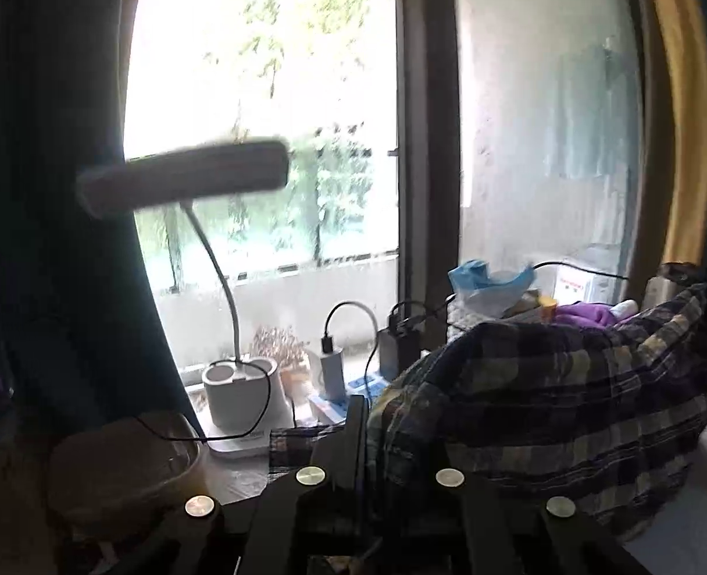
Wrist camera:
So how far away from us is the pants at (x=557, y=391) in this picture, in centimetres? It's about 12.5 cm away.
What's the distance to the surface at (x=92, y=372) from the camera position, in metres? Maybe 0.240 m.
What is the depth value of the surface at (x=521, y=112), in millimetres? Somewhere near 511 mm.
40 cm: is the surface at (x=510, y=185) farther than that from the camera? Yes
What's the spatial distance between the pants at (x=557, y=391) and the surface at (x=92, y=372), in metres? Just about 0.329 m.
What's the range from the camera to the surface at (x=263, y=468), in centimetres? About 30.1 cm from the camera.
